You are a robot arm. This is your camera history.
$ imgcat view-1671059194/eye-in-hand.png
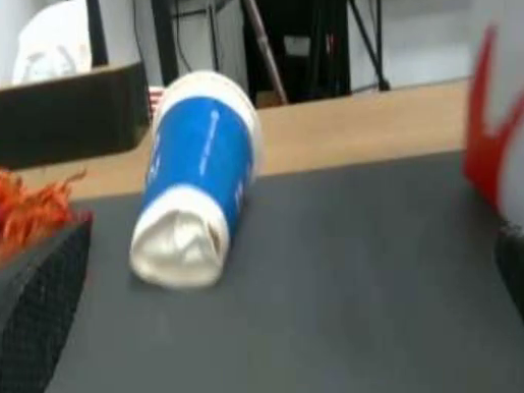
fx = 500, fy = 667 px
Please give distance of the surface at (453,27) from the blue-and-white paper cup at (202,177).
around 245.4 cm
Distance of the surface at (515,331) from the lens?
around 25.1 cm
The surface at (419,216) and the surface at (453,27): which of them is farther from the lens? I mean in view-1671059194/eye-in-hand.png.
the surface at (453,27)
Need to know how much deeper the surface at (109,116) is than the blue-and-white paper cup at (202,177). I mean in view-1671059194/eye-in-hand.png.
around 27.0 cm
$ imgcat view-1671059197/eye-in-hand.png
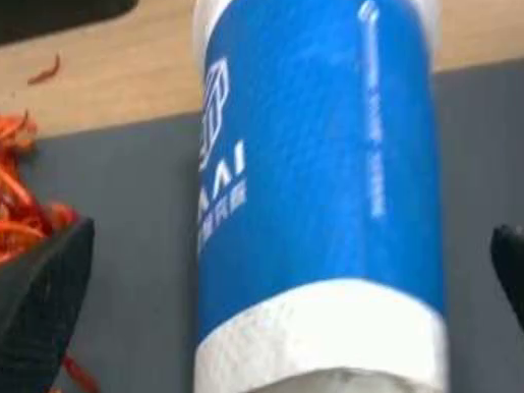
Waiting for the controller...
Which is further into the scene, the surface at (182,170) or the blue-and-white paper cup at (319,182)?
the surface at (182,170)
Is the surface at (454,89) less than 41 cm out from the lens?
yes
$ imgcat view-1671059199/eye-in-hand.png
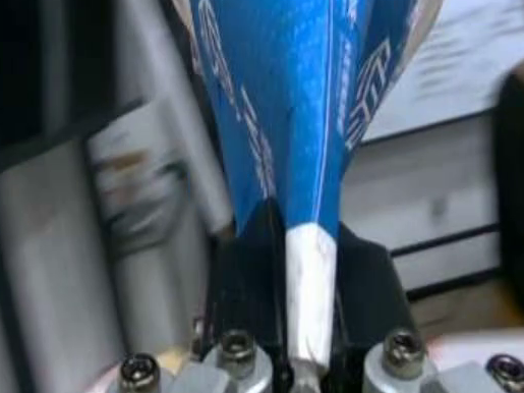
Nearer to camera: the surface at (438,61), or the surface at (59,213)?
the surface at (59,213)
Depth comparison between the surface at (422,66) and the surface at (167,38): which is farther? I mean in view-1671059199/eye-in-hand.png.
the surface at (422,66)
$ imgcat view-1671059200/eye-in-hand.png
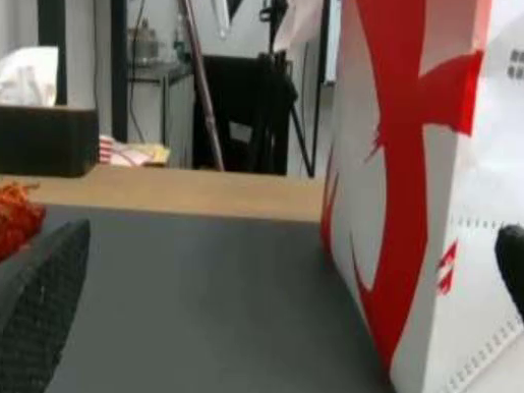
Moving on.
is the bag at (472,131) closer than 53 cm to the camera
yes
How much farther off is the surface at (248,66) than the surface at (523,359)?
around 248.8 cm
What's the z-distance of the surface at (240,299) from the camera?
around 42.2 cm
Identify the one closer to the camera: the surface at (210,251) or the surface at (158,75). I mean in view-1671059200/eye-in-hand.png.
the surface at (210,251)
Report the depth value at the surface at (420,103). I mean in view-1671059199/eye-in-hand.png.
around 230.6 cm
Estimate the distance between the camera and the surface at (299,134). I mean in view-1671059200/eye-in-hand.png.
around 269.2 cm
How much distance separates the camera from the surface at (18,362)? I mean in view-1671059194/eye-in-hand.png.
around 8.7 cm
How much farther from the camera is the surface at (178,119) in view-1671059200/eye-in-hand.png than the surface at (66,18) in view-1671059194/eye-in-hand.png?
195.7 cm
